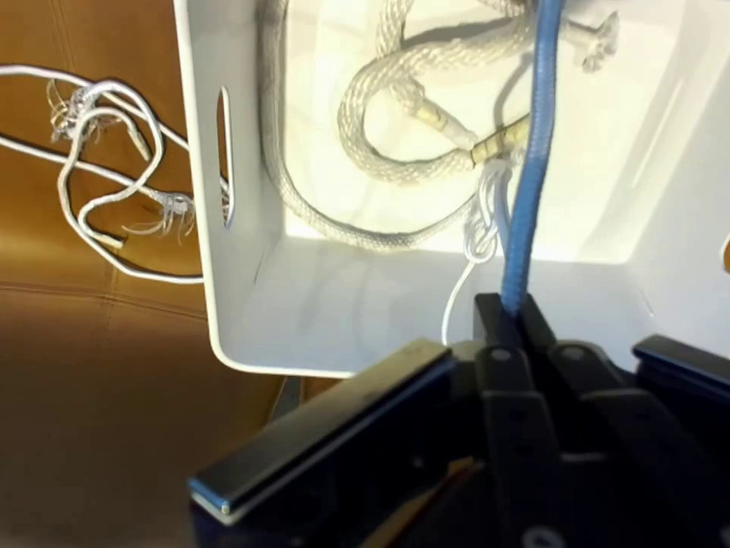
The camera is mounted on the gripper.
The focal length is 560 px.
### At what distance from the camera does the point at [391, 62] appear?
42.6 cm.

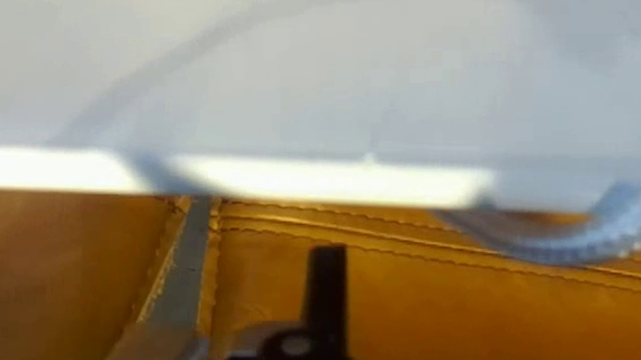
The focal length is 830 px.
### At what distance from the camera does the white plastic bin at pixel [282, 80] appear?
13.5 cm.

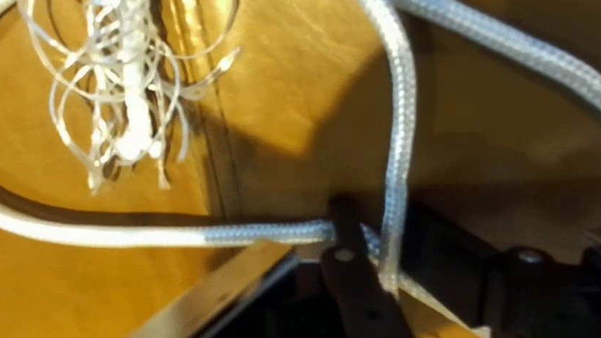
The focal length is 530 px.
### At what distance from the camera does the point at [552, 182] appear?
16.3 cm.

